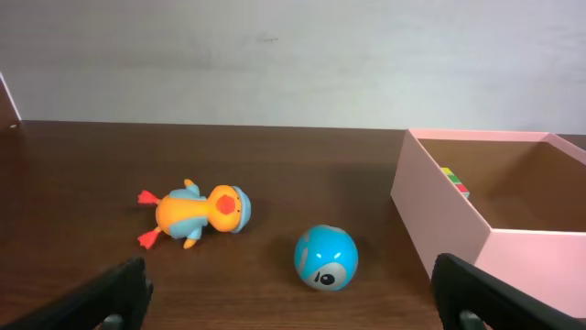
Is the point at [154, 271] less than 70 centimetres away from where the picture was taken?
Yes.

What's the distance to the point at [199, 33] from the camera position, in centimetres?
About 53.3 centimetres.

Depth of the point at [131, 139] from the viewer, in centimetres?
About 55.0 centimetres.

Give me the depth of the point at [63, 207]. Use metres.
About 0.378 metres.

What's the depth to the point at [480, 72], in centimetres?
About 57.2 centimetres.

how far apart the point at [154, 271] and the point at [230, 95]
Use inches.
About 15.2 inches.

